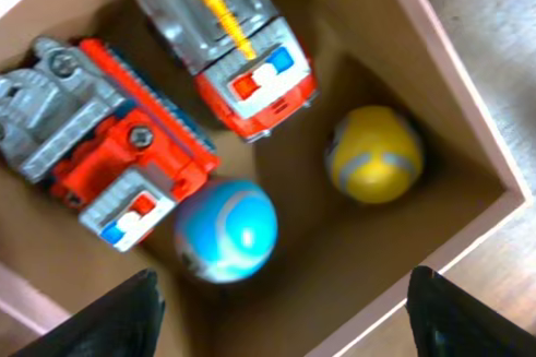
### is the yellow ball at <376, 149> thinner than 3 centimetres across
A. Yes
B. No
B

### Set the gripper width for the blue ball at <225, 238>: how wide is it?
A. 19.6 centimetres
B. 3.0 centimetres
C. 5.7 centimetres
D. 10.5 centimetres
C

